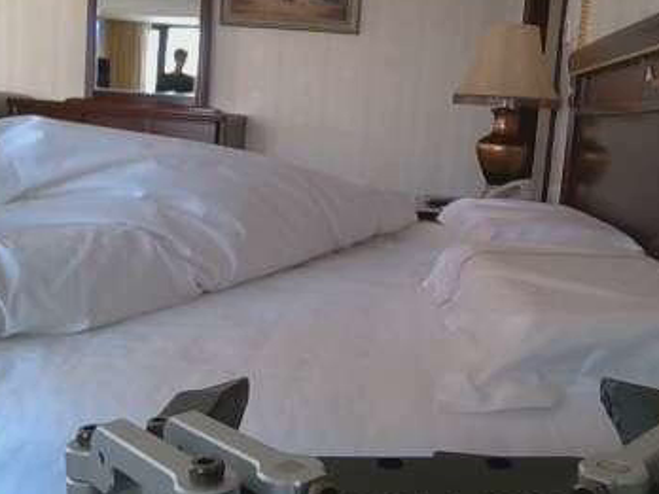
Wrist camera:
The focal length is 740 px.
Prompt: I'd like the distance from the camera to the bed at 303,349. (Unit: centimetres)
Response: 102.2 centimetres

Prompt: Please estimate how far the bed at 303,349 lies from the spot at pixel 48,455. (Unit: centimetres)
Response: 35.2 centimetres

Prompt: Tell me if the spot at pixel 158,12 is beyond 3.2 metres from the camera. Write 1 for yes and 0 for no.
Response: 1

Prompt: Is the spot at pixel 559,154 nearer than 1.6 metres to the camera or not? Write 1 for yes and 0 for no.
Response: 0

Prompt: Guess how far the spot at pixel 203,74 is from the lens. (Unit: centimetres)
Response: 423.5 centimetres

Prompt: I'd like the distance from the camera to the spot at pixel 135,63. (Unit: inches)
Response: 168.0 inches

